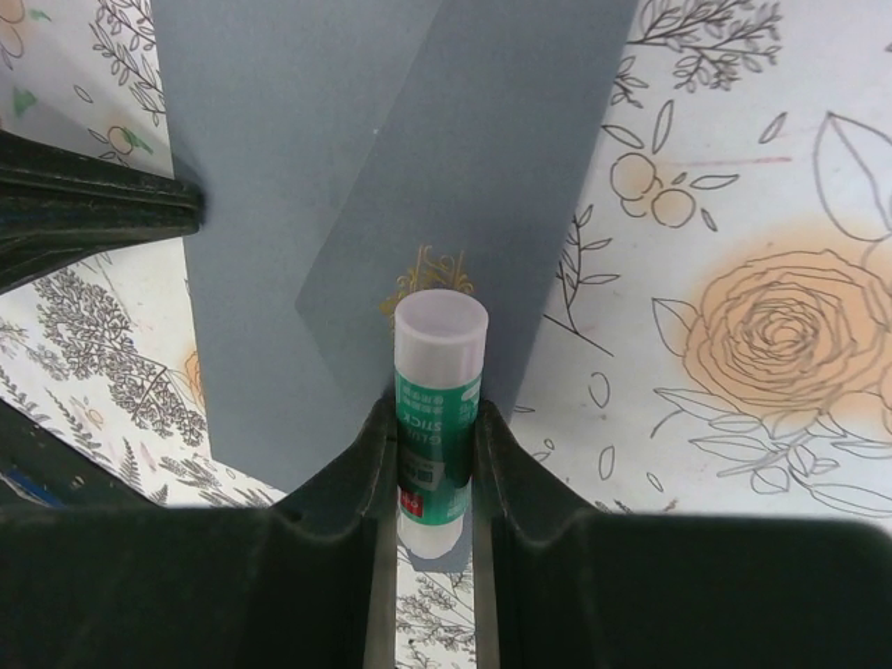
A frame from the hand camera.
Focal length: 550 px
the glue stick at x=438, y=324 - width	17 mm.
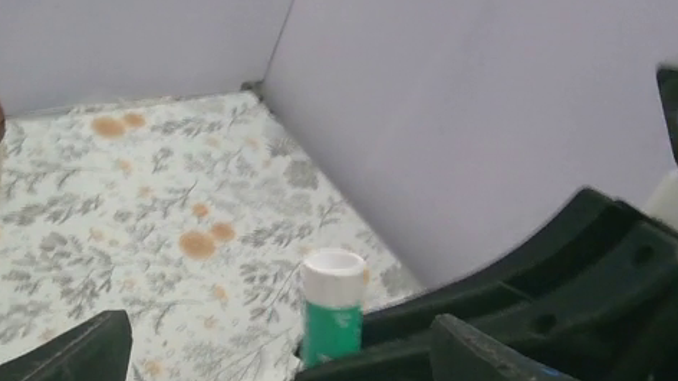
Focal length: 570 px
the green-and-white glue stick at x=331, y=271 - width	18 mm.
